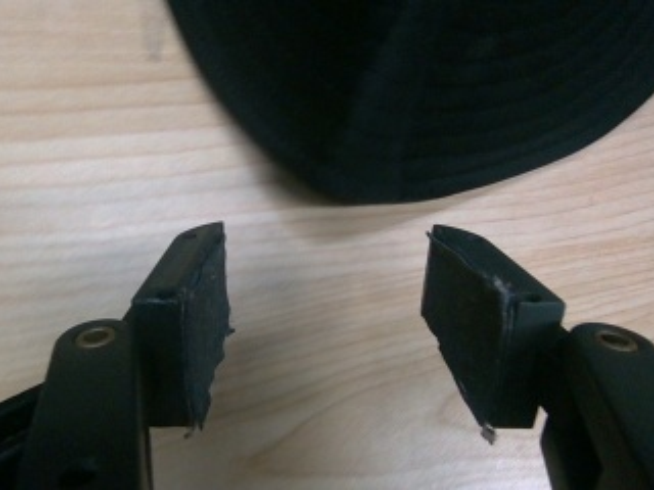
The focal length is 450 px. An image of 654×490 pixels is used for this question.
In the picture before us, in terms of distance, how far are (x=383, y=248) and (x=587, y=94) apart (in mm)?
106

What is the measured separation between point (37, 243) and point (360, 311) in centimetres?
10.3

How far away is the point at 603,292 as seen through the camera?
0.528 feet

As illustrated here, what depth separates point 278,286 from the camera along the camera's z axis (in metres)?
0.139

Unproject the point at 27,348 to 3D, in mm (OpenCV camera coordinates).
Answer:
(-85, 29, 118)

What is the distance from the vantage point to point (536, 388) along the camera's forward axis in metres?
0.080

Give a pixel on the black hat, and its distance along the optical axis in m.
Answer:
(436, 92), 0.147 m

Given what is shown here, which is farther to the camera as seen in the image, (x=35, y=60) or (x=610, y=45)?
(x=610, y=45)

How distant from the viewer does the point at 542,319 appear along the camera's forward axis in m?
0.076

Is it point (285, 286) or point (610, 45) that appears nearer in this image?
point (285, 286)

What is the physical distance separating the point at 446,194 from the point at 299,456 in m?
0.095

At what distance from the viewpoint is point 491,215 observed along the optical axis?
164mm

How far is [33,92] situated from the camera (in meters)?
0.147

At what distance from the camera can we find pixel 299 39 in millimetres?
148

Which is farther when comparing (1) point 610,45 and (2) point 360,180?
(1) point 610,45

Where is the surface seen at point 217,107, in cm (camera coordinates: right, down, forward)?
(-4.0, -5.0, 15.9)

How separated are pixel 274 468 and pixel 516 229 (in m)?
0.114

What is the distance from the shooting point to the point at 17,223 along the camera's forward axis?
0.426ft
